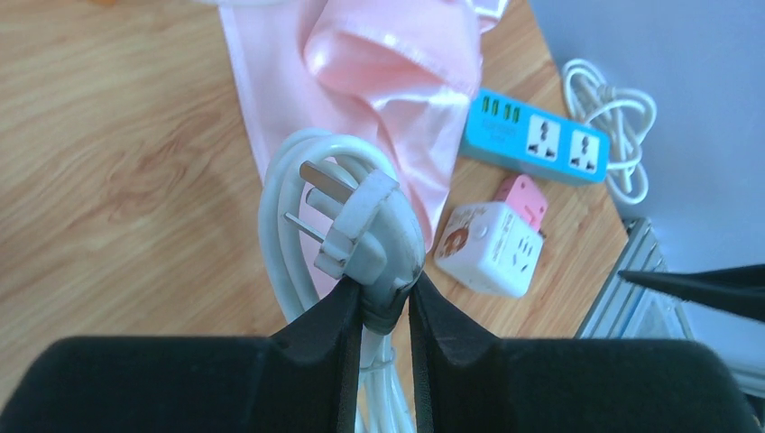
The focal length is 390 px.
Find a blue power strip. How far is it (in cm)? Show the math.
Location: (519, 137)
Endpoints: (528, 173), (546, 111)
Size in the image = sqrt((546 - 528)^2 + (173 - 111)^2) = 65 px
Real size ≈ 5.5 cm
Distance from the camera = focal length * real size / size in the image = 390 * 5.5 / 65 = 33.0 cm
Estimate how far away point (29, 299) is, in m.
0.18
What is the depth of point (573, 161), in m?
0.35
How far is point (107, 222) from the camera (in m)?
0.20
